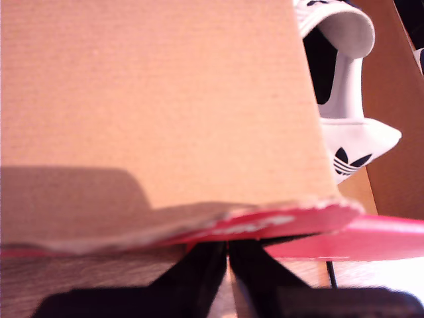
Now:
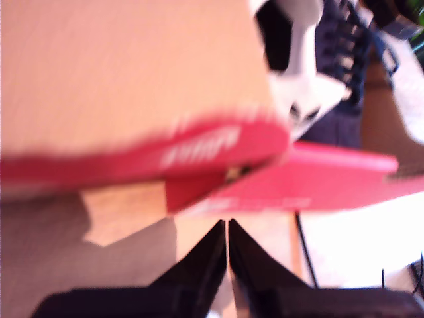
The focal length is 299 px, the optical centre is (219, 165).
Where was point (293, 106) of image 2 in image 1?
[339, 151]
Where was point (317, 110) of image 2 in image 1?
[366, 158]
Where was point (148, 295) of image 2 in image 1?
on the gripper
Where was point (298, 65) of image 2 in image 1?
[343, 100]
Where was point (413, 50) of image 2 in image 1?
out of view
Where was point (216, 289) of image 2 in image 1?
on the gripper
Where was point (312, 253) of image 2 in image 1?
hidden
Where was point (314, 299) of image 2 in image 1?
on the gripper
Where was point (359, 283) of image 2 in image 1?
out of view
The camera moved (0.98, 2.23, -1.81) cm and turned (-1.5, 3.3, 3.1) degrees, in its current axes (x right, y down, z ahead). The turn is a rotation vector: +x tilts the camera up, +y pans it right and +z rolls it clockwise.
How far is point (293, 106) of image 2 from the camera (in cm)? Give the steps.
In image 1: (339, 151)
Lens distortion: small
Without the rotation = (339, 151) rotated by (1.5, -3.3, -3.1) degrees = (319, 138)
Disparity in y = 138 - 106 = 32 px
Pixels from centre = 138 - 165 = -27 px
Depth = (focal length * move down - pixels from centre * move ahead) / disparity = (299 * 2.23 - (-27) * (-1.81)) / 32 = (666.77 - 48.87) / 32 = 617.9 / 32 = 19.3 cm
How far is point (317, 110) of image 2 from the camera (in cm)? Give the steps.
In image 1: (366, 158)
Lens distortion: small
Without the rotation = (366, 158) rotated by (1.5, -3.3, -3.1) degrees = (345, 143)
Disparity in y = 143 - 110 = 33 px
Pixels from centre = 143 - 165 = -22 px
Depth = (focal length * move down - pixels from centre * move ahead) / disparity = (299 * 2.23 - (-22) * (-1.81)) / 33 = (666.77 - 39.82) / 33 = 626.95 / 33 = 19.0 cm
